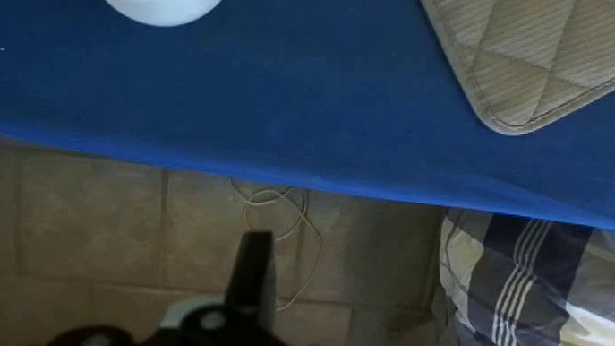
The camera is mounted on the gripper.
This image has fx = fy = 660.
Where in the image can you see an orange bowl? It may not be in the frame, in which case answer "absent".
absent
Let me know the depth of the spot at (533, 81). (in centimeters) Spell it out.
Forty-four centimetres
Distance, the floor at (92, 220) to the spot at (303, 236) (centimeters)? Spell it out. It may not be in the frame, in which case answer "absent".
Forty-six centimetres
